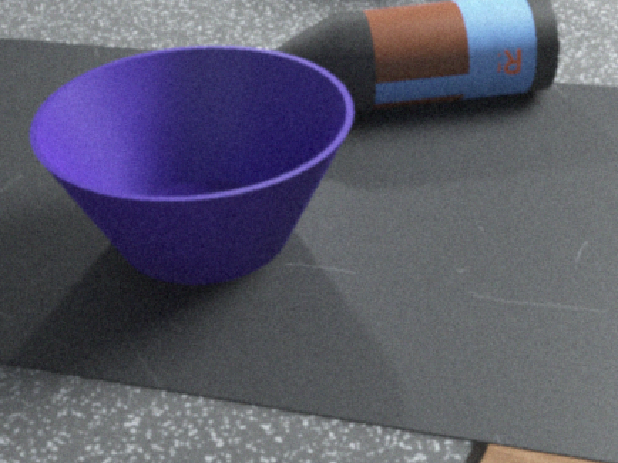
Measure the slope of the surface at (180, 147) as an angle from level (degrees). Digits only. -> 64
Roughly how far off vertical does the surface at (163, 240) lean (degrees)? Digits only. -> 26
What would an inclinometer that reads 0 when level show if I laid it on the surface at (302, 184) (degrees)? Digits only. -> 64
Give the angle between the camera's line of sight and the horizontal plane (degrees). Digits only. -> 34
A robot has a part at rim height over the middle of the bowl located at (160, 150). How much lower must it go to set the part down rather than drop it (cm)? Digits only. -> 6.9
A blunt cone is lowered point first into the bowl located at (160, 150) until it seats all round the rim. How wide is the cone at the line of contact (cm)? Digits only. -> 16.0
